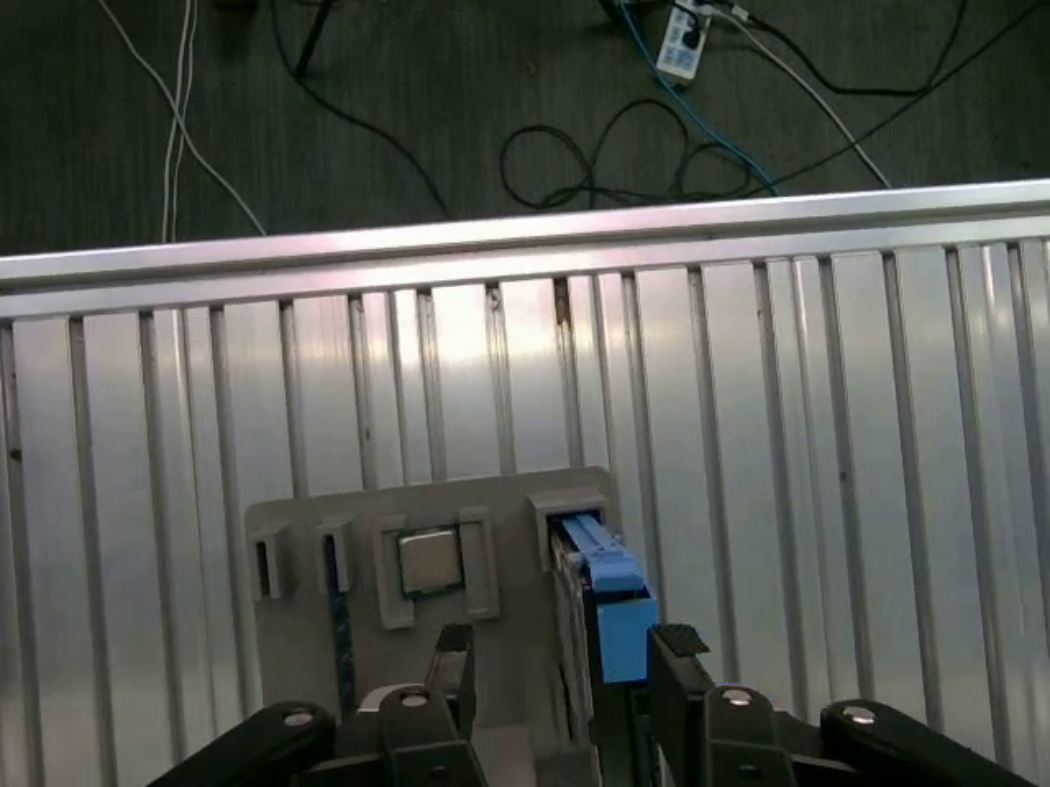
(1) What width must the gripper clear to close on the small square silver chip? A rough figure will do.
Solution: Looks like 32 mm.
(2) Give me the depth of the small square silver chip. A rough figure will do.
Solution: Roughly 357 mm from the viewpoint.
